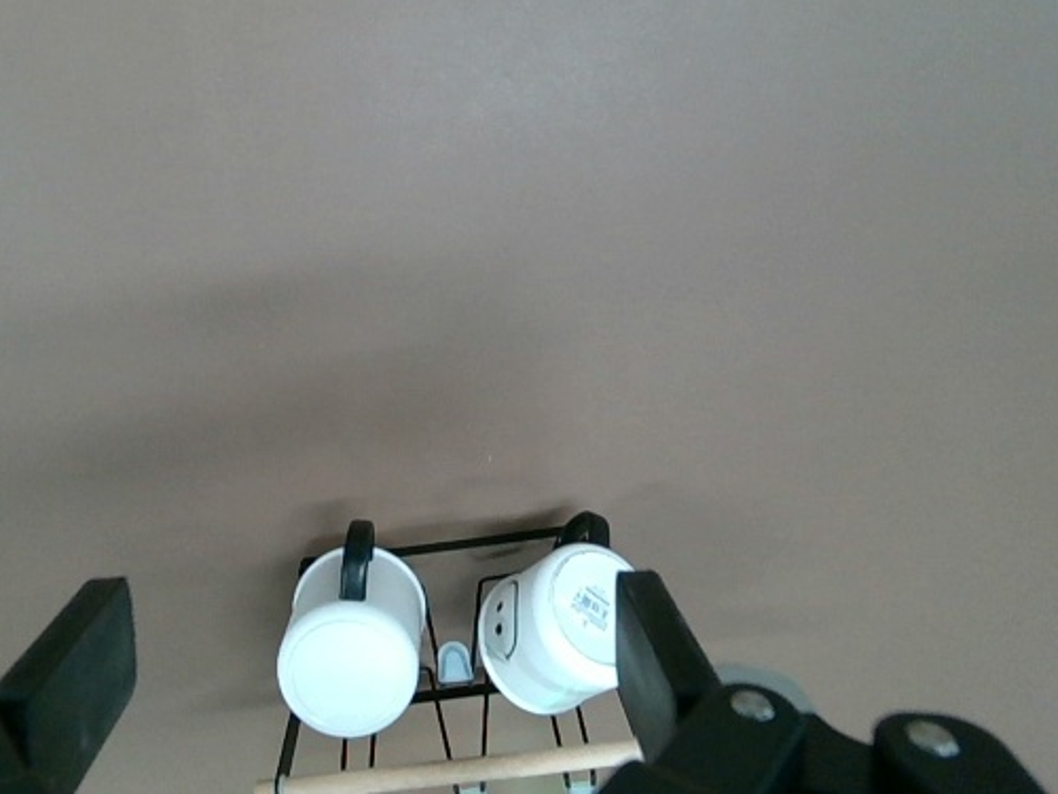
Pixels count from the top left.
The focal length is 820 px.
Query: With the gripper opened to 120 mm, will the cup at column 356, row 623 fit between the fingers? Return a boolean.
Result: True
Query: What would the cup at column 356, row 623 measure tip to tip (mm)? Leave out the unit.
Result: 106
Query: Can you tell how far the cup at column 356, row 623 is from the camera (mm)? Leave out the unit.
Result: 430
